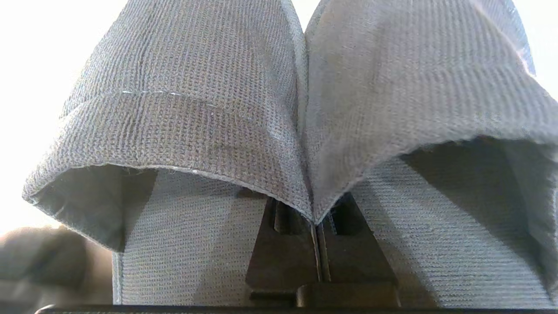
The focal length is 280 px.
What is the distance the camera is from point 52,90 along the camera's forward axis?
41.5 centimetres

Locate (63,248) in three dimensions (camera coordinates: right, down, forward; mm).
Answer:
(-360, 154, 463)

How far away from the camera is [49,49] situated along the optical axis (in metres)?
0.40

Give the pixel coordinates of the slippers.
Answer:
(301,108)

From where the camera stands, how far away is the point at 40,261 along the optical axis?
0.45 metres

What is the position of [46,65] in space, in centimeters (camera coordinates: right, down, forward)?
(-34.1, -13.2, 40.7)

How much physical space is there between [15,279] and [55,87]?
0.30 metres

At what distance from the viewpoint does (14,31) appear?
39.7 cm

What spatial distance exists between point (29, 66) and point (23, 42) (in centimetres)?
3.2

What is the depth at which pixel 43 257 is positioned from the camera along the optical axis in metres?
0.46

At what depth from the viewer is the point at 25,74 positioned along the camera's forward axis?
40.9 cm

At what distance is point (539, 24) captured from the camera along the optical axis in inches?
16.10

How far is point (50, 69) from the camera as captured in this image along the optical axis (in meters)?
0.41
